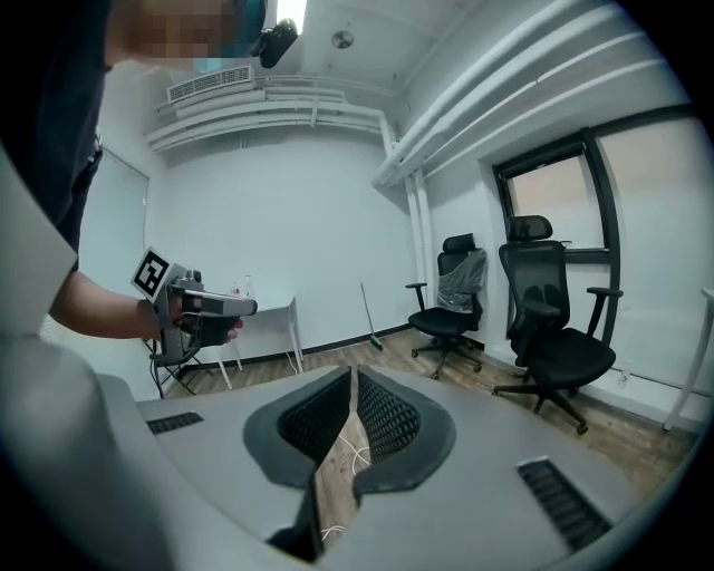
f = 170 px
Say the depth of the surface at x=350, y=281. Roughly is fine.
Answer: Around 2.1 meters
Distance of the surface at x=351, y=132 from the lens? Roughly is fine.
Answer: Around 2.0 meters
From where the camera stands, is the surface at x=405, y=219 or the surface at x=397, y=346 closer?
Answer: The surface at x=397, y=346
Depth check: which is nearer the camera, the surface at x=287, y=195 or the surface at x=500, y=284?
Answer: The surface at x=500, y=284
